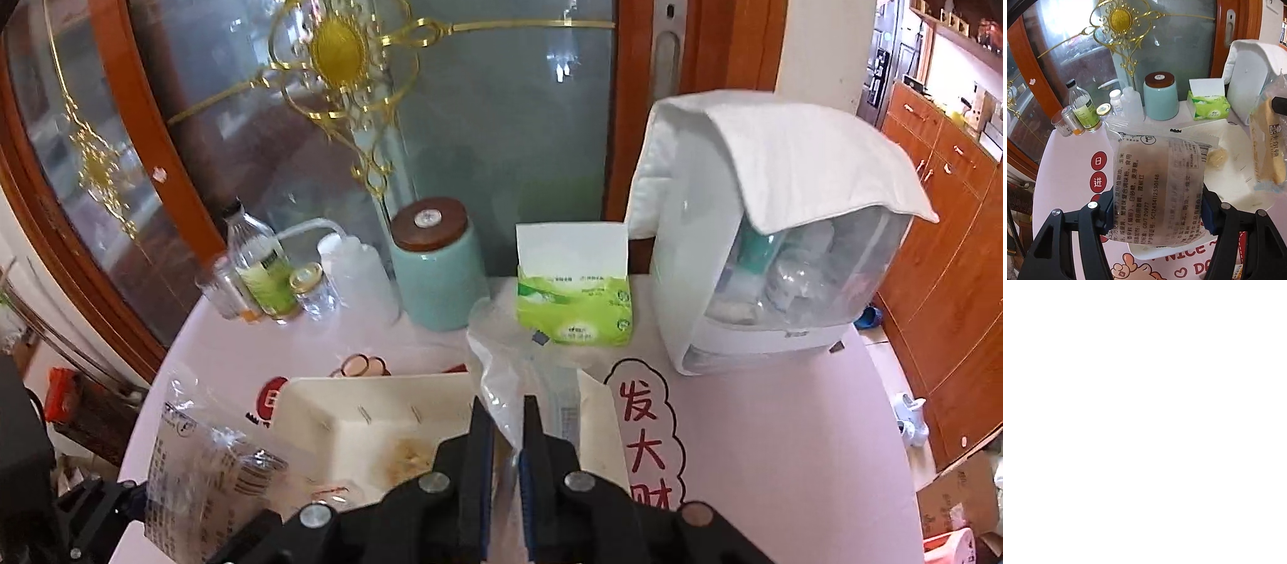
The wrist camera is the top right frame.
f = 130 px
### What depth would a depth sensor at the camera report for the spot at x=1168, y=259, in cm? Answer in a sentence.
That's 19.6 cm.

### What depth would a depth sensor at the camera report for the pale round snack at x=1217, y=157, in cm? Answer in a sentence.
That's 28.5 cm.

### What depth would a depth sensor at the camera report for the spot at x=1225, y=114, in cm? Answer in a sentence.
That's 37.4 cm.

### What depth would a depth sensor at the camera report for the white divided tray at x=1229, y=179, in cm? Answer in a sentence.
That's 28.0 cm.

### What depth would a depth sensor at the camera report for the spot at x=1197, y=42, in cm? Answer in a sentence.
That's 32.3 cm.

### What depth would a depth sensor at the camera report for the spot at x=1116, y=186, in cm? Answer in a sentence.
That's 7.9 cm.

